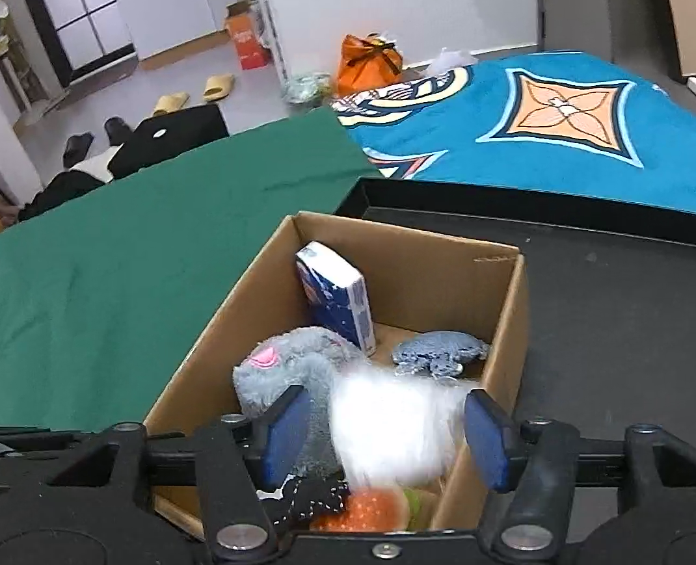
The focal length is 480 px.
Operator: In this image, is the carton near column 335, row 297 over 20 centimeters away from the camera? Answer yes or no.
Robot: yes
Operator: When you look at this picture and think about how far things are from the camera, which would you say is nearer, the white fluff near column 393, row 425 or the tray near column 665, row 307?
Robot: white fluff
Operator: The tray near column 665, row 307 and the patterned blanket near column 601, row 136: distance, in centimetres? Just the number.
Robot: 24.8
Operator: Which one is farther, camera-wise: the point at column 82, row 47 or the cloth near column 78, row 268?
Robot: point at column 82, row 47
